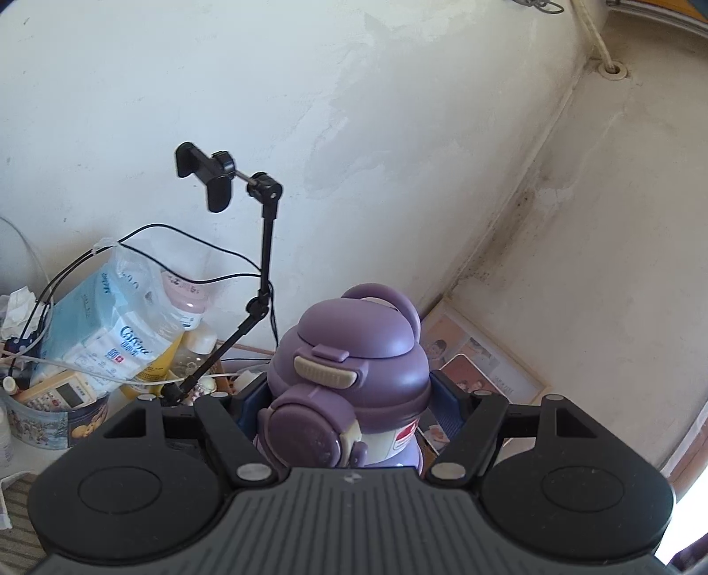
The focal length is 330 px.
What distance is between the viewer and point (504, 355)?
0.718 meters

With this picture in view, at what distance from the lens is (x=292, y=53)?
1.310 ft

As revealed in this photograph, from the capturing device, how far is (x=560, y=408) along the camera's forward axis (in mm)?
80

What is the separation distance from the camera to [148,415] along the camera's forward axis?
0.246 ft

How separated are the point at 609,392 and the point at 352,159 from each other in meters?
0.715

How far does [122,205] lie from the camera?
1.293 ft

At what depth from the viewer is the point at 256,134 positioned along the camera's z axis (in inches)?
17.68

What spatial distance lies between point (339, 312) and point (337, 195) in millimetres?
490

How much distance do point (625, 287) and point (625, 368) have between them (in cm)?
18.5

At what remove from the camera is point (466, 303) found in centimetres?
84.3

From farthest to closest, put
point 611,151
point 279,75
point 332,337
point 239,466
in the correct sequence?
point 611,151 > point 279,75 > point 332,337 > point 239,466

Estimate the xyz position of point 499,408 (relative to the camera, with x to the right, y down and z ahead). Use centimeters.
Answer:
(4.3, 3.3, 8.5)

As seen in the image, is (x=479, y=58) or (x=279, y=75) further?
(x=479, y=58)

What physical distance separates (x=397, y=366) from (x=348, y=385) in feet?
0.065

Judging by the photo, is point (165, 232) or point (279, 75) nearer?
point (279, 75)

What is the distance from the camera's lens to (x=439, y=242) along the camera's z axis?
0.779m

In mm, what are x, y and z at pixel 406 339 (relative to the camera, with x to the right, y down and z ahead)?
(21, 17, 123)

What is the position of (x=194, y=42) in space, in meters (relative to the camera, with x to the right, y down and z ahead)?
(-0.219, -0.352, 0.321)

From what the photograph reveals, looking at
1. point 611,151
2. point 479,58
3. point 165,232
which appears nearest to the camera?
point 165,232

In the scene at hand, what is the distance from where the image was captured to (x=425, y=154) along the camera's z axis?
622 mm

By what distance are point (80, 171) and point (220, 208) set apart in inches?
12.37

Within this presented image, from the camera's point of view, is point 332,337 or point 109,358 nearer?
point 332,337

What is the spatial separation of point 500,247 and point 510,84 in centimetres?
43.6
